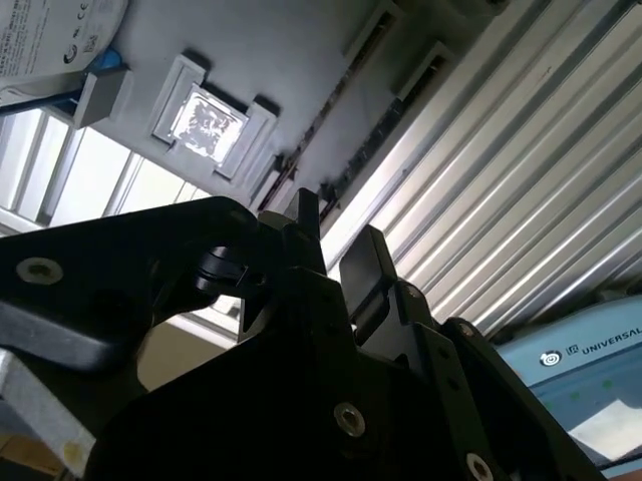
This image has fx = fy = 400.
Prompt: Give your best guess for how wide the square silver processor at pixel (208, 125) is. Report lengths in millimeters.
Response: 36 mm

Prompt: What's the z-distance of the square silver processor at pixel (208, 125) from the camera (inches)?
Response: 9.4 in

